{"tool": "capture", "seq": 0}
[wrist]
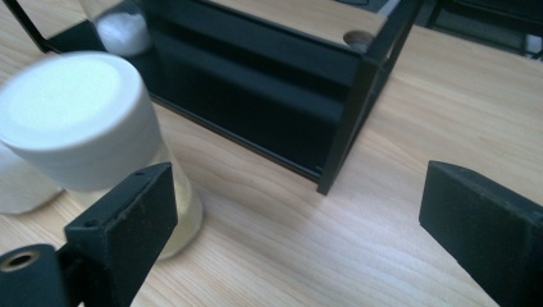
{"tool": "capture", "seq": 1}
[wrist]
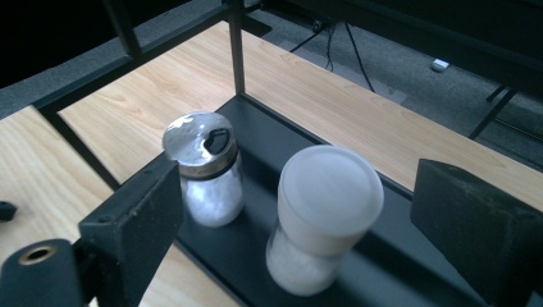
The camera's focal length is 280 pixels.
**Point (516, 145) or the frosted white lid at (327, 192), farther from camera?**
point (516, 145)

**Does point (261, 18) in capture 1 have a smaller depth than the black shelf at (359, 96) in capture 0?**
no

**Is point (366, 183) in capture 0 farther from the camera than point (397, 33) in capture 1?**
yes

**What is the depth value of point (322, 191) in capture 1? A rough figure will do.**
14 centimetres

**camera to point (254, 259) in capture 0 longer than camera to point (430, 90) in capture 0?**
no

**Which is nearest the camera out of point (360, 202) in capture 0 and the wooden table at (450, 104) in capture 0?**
point (360, 202) in capture 0

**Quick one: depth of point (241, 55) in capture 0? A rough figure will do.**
34 centimetres

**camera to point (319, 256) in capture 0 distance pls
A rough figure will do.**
21 centimetres

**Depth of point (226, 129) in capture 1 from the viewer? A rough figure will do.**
21 centimetres

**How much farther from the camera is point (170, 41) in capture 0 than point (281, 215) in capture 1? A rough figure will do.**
20 centimetres

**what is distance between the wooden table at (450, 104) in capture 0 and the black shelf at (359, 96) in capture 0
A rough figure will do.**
23 centimetres

